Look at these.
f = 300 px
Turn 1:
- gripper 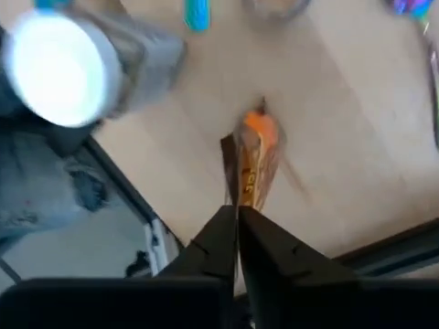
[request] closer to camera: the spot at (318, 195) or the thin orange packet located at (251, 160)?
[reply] The thin orange packet located at (251, 160).
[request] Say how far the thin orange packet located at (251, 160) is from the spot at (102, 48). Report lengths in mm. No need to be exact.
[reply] 88 mm.
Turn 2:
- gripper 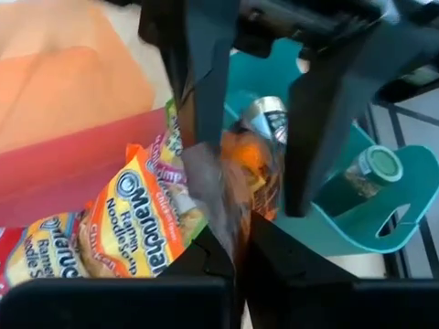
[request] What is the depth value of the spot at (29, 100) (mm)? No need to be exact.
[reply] 342 mm.
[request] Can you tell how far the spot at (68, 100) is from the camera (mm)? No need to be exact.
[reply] 358 mm.
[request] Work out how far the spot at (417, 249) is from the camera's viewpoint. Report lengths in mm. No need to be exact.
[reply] 1547 mm.
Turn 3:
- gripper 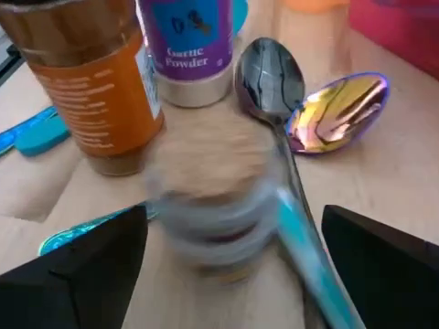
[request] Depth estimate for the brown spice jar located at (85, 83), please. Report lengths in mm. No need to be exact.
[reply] 101 mm.
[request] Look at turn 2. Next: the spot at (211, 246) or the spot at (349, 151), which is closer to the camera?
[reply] The spot at (211, 246).
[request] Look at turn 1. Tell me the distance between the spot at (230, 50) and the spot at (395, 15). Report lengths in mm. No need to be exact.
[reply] 101 mm.
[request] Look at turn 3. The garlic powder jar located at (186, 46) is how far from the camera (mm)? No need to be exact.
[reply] 141 mm.
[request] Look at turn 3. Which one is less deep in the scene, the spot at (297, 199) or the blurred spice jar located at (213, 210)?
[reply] The blurred spice jar located at (213, 210).
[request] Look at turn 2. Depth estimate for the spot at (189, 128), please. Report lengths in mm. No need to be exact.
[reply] 98 mm.
